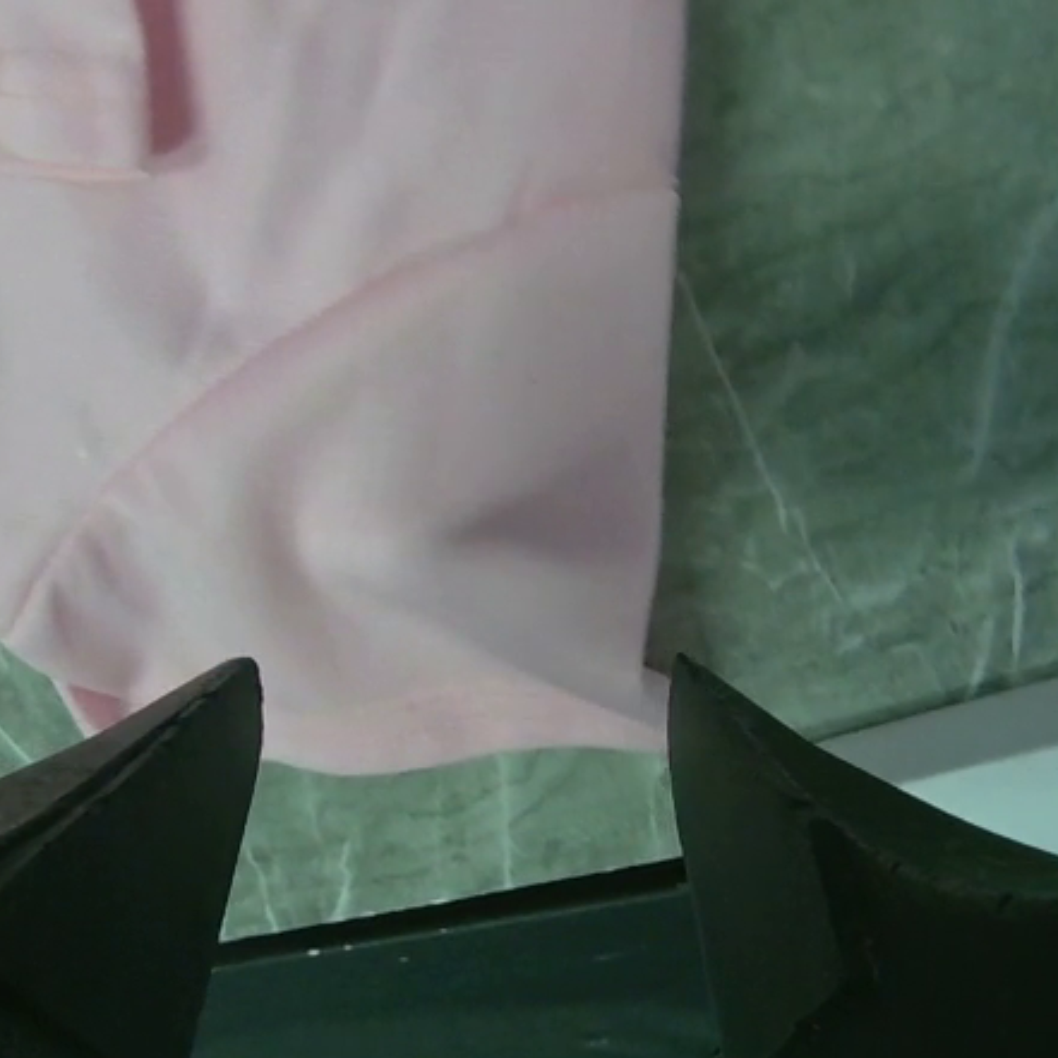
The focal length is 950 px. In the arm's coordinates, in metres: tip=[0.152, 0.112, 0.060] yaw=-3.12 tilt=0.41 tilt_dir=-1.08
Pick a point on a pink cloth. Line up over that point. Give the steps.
Pink cloth: pixel (157, 341)
Spot straight below the gripper: (519, 540)
Error right in the image ≈ -0.073 m
Error up in the image ≈ 0.039 m
Image right, in the arm's axes = (cos(yaw), sin(yaw)) = (cos(-3.12), sin(-3.12)) = (-1.000, -0.022)
Image up, in the arm's axes = (-sin(yaw), cos(yaw)) = (0.022, -1.000)
Move = error right × image right + error up × image up = -0.073 × (-1.000, -0.022) + 0.039 × (0.022, -1.000) = (0.074, -0.037) m
New position = tip + move = (0.152, 0.112) + (0.074, -0.037) = (0.226, 0.075) m
Distance to move = √(0.074² + (-0.037)²) = 0.083 m
Lined up before the move (within 0.02 m)? 0.083 ≥ 0.02, so no
